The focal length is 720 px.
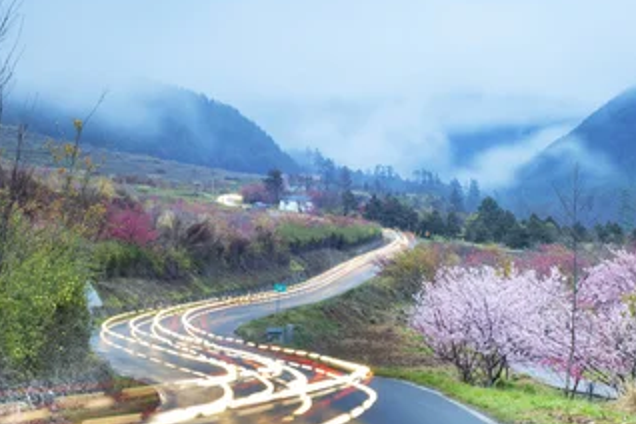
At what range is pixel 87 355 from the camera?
16.4 metres

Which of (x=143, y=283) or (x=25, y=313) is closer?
(x=25, y=313)

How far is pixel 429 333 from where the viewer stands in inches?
1175

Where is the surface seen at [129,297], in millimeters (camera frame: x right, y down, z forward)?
(-12907, 5840, 49121)

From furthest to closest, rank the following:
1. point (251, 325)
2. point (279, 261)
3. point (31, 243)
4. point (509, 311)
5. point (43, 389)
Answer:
point (279, 261) > point (251, 325) > point (509, 311) > point (31, 243) > point (43, 389)

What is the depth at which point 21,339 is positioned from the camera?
1209cm

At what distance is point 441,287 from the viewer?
33429 millimetres

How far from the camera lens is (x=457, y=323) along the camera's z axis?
27.3m

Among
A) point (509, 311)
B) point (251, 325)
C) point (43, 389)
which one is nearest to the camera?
point (43, 389)

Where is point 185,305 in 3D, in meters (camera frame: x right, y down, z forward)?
(-9.51, 6.69, 51.43)

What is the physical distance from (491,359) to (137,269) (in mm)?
32587

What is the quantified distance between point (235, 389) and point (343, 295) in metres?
43.0

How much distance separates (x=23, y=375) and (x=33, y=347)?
0.77 meters

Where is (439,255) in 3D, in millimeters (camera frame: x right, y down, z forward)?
(11587, 4168, 69113)

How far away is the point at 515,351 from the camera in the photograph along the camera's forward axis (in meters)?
27.3

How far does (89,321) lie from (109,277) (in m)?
35.2

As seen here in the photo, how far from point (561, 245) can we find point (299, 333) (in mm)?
39972

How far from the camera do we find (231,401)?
16084mm

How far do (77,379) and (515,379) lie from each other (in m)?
24.0

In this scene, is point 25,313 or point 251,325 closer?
point 25,313

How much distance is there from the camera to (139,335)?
34794 millimetres

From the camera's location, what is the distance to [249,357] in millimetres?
29838

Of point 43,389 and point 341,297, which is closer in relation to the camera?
point 43,389
